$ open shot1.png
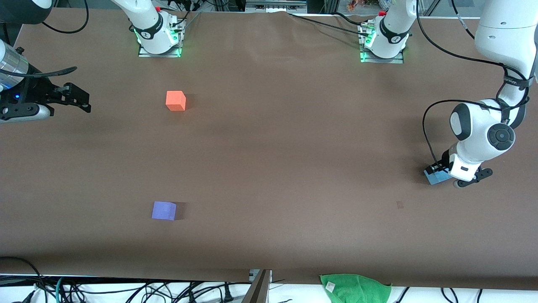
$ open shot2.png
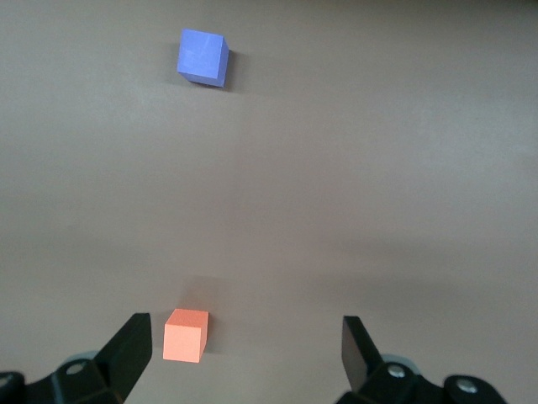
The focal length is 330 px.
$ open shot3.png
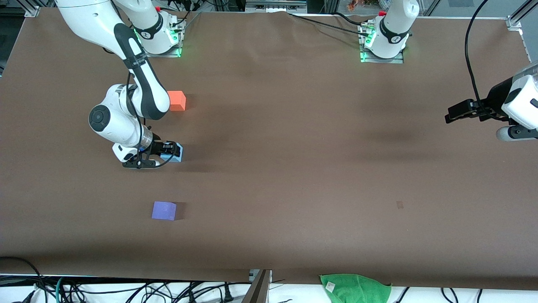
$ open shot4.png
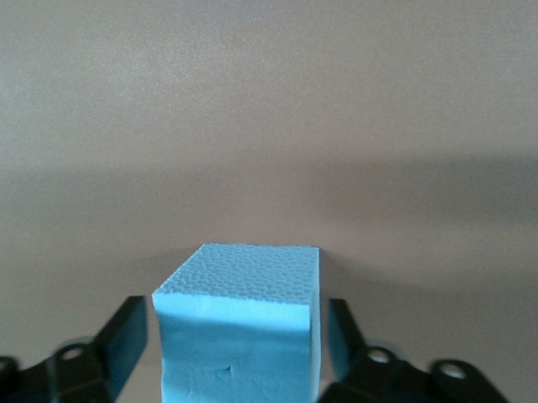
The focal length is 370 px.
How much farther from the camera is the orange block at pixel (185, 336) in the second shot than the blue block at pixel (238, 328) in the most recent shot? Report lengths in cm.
40.0 centimeters
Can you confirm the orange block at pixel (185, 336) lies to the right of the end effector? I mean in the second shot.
No
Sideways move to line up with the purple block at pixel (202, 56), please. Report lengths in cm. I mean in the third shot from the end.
8.4 centimeters left
